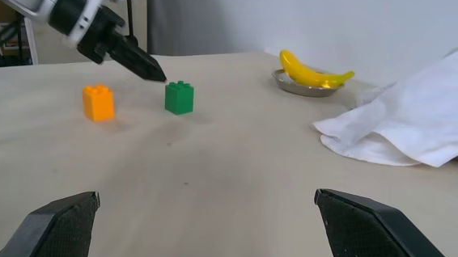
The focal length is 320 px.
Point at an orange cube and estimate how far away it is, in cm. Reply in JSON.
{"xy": [97, 99], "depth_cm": 42.0}
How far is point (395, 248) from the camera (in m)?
0.066
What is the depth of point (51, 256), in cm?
6.8
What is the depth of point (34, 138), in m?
0.376
